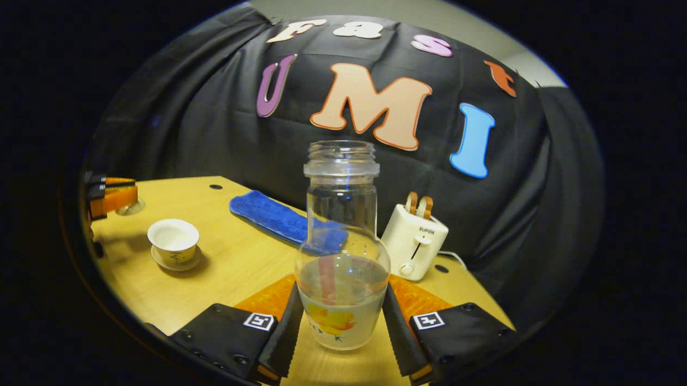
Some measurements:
Question: Which of the point at (434, 94) or the point at (300, 271) is the shorter distance from the camera?
Options: the point at (300, 271) | the point at (434, 94)
Answer: the point at (300, 271)

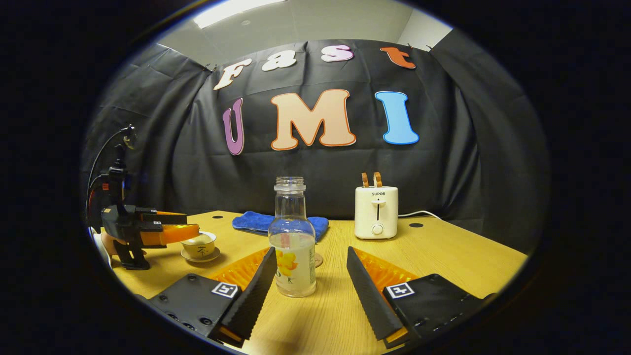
Question: Which of the point at (274, 67) or the point at (421, 103) is the shorter distance from the camera?
Options: the point at (274, 67) | the point at (421, 103)
Answer: the point at (421, 103)

